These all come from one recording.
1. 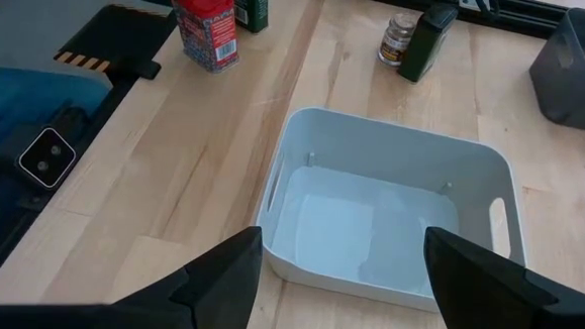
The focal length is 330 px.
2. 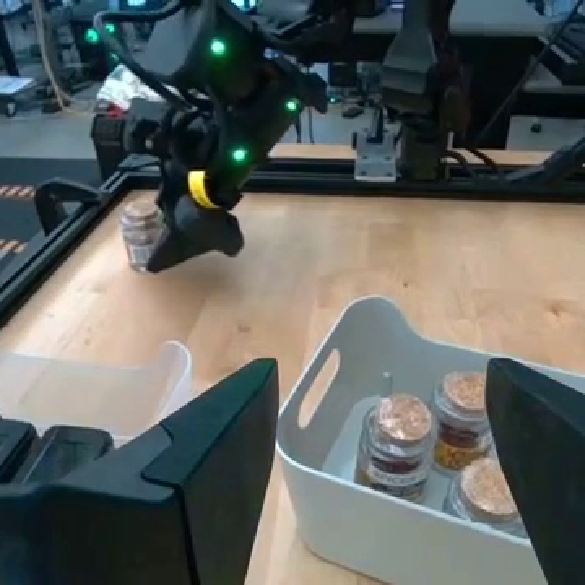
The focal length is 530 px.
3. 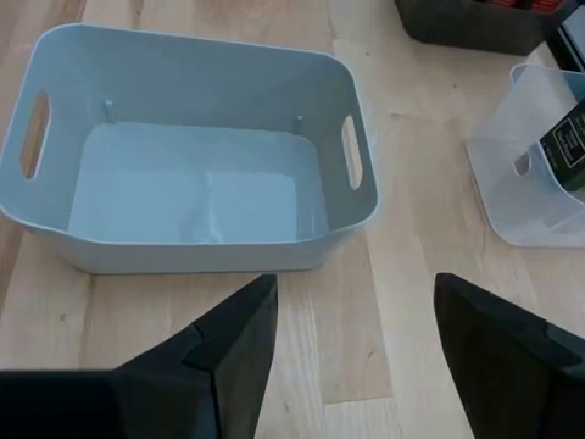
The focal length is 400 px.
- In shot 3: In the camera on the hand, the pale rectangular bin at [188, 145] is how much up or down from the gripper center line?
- up 0.1 in
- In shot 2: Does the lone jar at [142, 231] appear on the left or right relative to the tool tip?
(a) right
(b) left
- b
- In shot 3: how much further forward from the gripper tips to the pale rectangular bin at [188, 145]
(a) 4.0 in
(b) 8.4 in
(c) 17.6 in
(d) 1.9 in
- b
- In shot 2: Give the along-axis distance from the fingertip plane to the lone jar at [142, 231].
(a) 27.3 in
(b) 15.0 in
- b
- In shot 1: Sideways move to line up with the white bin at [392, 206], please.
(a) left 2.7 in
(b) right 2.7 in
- b
